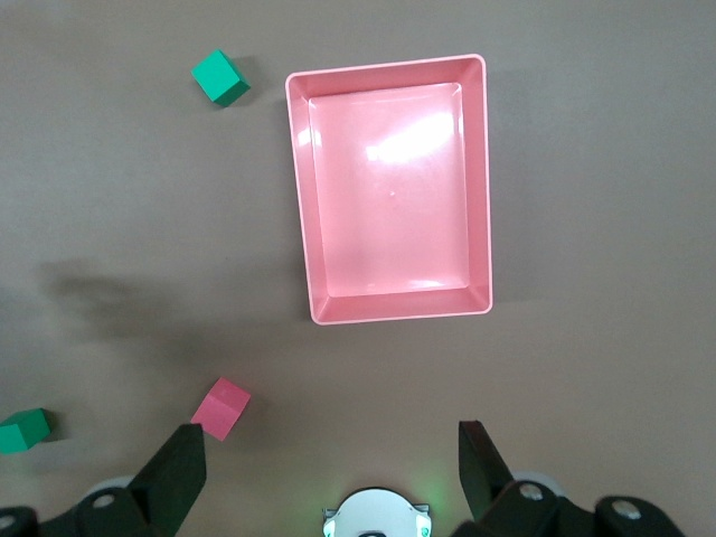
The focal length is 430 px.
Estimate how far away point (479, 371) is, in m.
0.694
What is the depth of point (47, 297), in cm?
70.6
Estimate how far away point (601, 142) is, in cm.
60.9
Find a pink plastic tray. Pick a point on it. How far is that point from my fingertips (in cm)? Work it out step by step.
Where the fingertips would meet: at (332, 427), depth: about 16.4 cm
Pink plastic tray: at (388, 137), depth: about 62.5 cm
Forward = object depth - fingertip depth = 62.5 - 16.4 = 46.1 cm
Right of the fingertips: about 5.1 cm
Down from the fingertips: about -25.2 cm
Distance = sqrt(forward^2 + right^2 + down^2) = sqrt(46.1^2 + 5.1^2 + (-25.2)^2) = 52.8 cm
